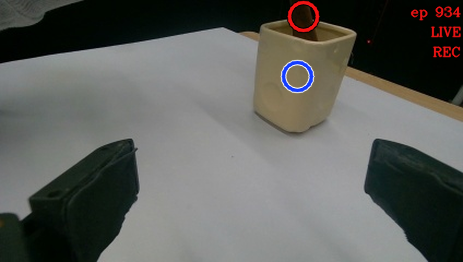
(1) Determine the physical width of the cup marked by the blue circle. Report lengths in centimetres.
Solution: 9.5
